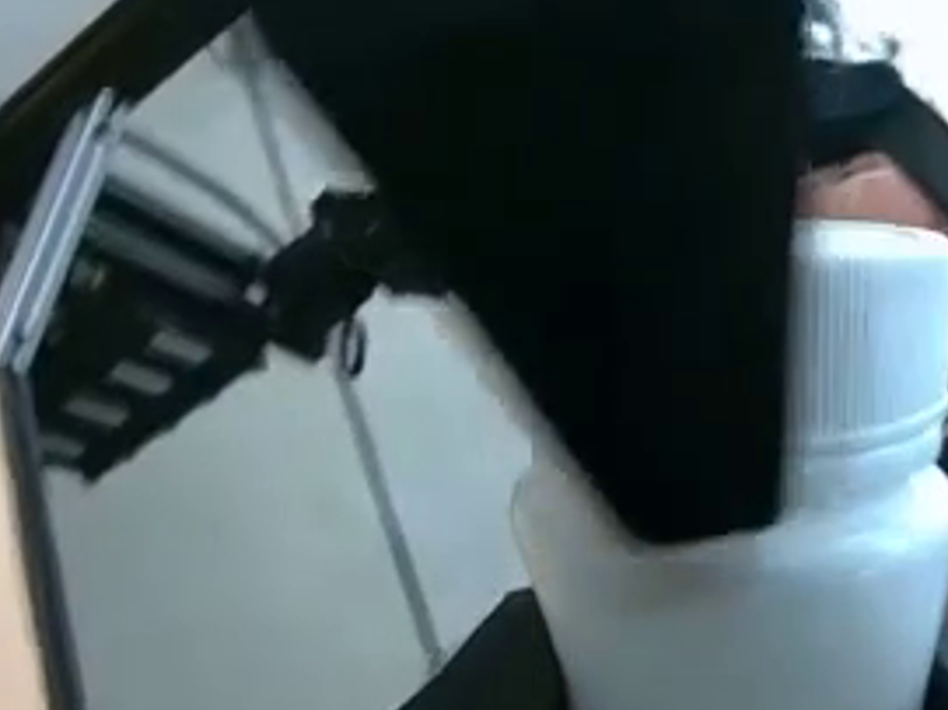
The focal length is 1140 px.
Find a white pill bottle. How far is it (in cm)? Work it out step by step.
Location: (743, 680)
Opposite edges: (554, 641), (939, 641)
Size in pixels = 939 - 554 = 385 px
Physical size ≈ 3.0 cm
Distance = focal length · physical size / size in pixels = 1140 · 3.0 / 385 = 8.9 cm
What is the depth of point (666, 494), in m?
0.079
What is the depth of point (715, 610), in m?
0.082
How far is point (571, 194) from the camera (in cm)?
6.7
